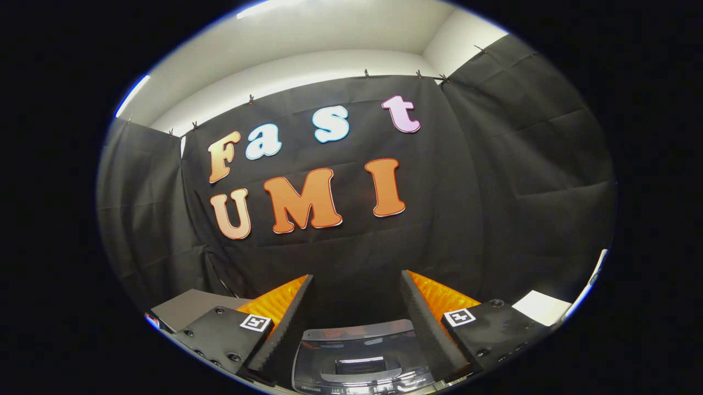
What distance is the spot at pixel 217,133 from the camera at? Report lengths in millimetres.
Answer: 931 mm
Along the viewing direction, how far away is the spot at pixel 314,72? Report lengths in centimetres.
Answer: 95.8 cm
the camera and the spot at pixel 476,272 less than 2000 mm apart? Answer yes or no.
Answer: Yes
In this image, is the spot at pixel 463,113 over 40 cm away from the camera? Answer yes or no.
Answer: Yes
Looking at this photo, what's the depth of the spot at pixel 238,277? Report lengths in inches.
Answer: 40.3 in
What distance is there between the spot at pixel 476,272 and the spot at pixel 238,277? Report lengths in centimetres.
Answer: 164.0 cm
